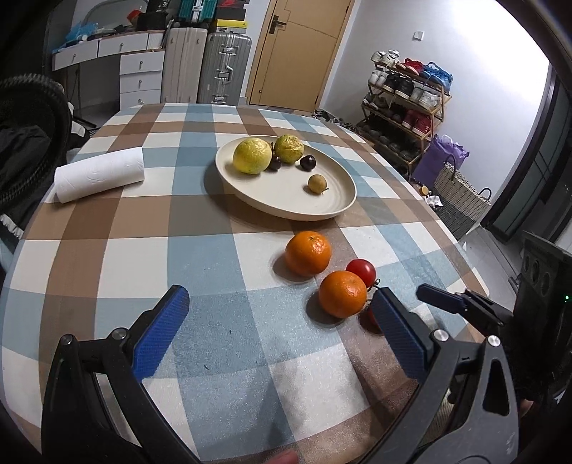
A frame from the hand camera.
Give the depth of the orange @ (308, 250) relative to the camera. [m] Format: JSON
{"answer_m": 0.184}
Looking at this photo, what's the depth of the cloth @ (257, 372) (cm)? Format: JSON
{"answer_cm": 12.9}
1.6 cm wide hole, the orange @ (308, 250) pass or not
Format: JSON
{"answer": false}
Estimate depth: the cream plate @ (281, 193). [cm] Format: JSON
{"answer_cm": 28.4}
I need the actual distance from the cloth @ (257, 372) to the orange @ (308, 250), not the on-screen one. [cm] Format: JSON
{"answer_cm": 10.7}
